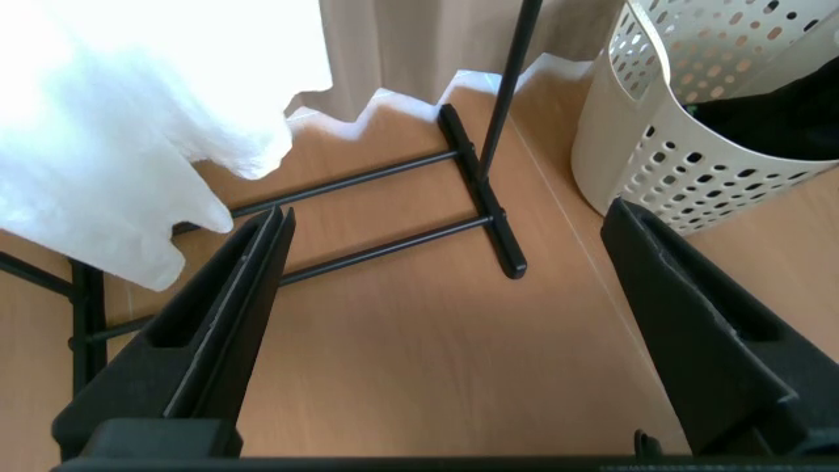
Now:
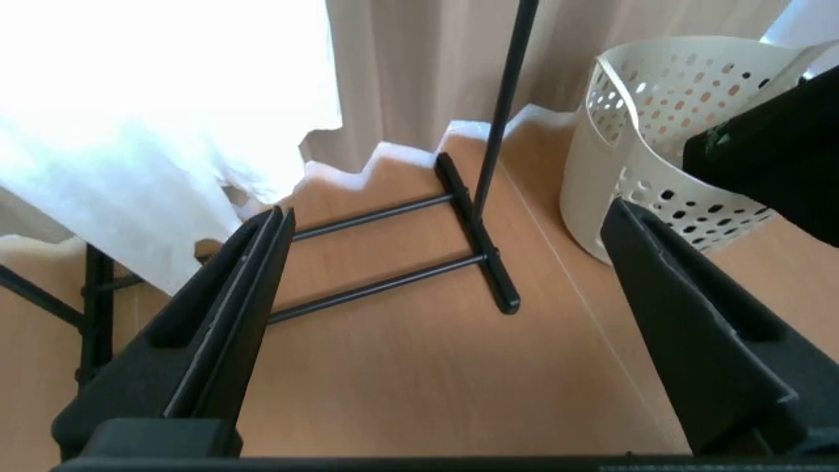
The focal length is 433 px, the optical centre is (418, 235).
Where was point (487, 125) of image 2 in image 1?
[497, 76]
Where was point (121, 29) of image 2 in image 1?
out of view
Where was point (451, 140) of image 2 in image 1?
[456, 91]
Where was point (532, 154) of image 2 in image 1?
[543, 104]
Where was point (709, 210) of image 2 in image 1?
[739, 174]
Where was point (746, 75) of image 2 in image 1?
[791, 15]
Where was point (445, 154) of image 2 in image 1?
[449, 105]
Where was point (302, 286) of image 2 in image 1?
[299, 250]
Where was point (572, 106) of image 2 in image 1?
[592, 54]
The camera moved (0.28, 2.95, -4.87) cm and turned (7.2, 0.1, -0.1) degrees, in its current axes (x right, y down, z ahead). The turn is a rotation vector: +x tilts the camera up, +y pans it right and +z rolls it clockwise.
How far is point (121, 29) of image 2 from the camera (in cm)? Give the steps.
In image 1: out of view, so can't triangulate
Depth by eye: about 37.2 cm
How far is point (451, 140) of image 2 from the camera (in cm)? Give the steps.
In image 1: (456, 91)
Lens distortion: small
With the camera's turn undone = (456, 91) rotated by (-7.2, -0.1, 0.1) degrees = (454, 149)
Parallax in y = 149 - 140 = 9 px, too small to triangulate
Depth by eye: about 107.8 cm
